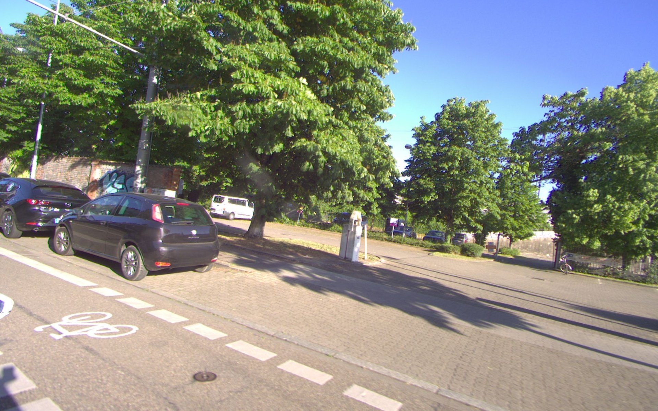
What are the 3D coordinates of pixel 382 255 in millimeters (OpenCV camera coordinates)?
(2423, 1827, 15793)

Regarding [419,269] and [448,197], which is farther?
[448,197]

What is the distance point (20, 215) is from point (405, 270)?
10301 mm

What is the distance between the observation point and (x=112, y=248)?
661 centimetres

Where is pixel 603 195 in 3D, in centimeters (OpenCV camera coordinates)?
(1686, -112, 2091)

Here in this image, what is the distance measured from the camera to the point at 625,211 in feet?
64.9

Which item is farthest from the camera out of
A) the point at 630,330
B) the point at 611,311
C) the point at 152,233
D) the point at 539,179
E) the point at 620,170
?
the point at 539,179

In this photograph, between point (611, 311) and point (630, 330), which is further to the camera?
point (611, 311)

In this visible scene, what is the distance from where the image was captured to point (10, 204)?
8.16 m

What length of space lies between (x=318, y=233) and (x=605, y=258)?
19.9m

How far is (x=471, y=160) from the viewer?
24025mm

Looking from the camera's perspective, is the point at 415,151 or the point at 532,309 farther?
the point at 415,151

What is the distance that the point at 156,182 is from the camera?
39.1ft

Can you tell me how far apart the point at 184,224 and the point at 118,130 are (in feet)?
43.6

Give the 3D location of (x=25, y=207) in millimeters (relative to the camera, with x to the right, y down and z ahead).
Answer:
(-7199, -158, 7989)

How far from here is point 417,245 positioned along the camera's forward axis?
87.1 ft

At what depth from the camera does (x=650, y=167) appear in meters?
20.1

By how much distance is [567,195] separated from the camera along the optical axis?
22.9 m

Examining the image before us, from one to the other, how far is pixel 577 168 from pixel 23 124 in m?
35.4

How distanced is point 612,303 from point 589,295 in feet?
5.20

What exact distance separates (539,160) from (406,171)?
1164cm

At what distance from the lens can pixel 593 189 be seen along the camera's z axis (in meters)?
21.6

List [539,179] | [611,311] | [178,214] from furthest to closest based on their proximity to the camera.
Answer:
[539,179] → [611,311] → [178,214]
